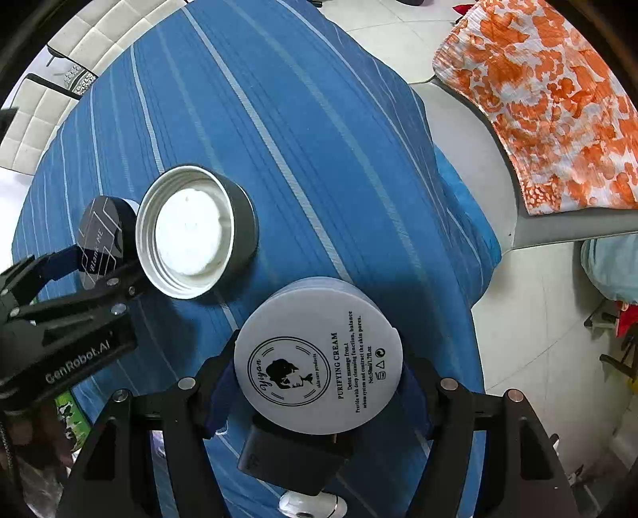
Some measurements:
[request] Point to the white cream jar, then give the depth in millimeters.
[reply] (318, 355), 82 millimeters
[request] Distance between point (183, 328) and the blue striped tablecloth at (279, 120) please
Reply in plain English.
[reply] Looks like 128 millimeters.
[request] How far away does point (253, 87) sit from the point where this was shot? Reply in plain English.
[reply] Roughly 106 millimeters.
